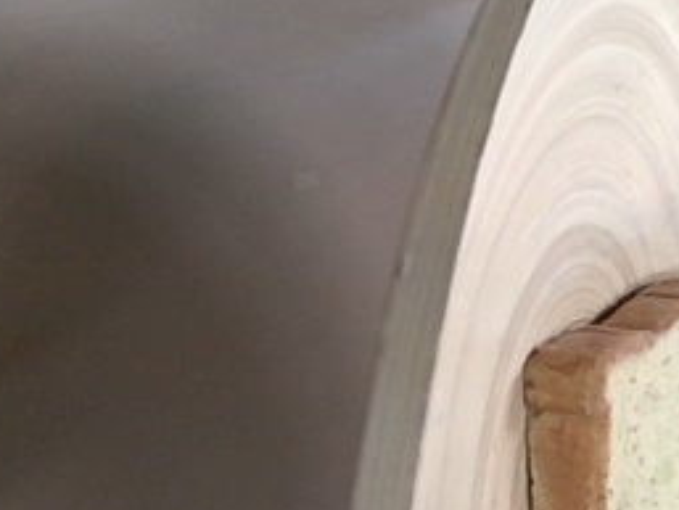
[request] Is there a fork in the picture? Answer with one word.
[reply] No
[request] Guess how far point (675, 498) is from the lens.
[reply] Estimated at 252 mm.
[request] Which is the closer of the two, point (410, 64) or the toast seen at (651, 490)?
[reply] The toast seen at (651, 490) is the nearer one.
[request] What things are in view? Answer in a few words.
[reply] Bread, a pale round-edged wooden board, a dark surface
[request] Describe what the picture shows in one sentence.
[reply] A piece of bread with a brown crust rests on a pale, curved-edged board with wood-grain lines, beside a blurry dark grey-brown surface.
